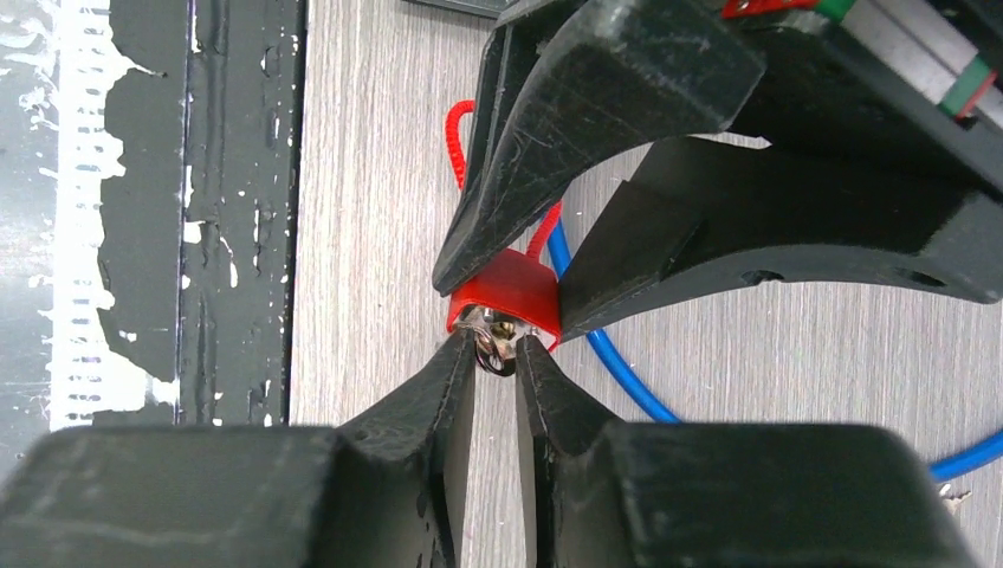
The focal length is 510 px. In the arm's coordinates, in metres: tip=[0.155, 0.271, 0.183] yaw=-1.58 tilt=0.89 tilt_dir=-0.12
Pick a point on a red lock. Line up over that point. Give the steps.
Red lock: pixel (513, 289)
Going straight down, the gripper lands at: (493, 342)
Error right in the image ≈ 0.007 m
Error up in the image ≈ 0.016 m
Image right, in the arm's axes = (cos(yaw), sin(yaw)) = (cos(-1.58), sin(-1.58)) = (-0.009, -1.000)
Image up, in the arm's axes = (-sin(yaw), cos(yaw)) = (1.000, -0.009)
Move = error right · image right + error up · image up = 0.007 · (-0.009, -1.000) + 0.016 · (1.000, -0.009) = (0.016, -0.007) m
New position = tip + move = (0.155, 0.271) + (0.016, -0.007) = (0.171, 0.264) m
Distance to move = √(0.016² + (-0.007)²) = 0.017 m
Lined up before the move (within 0.02 m)? 0.017 < 0.02, so yes
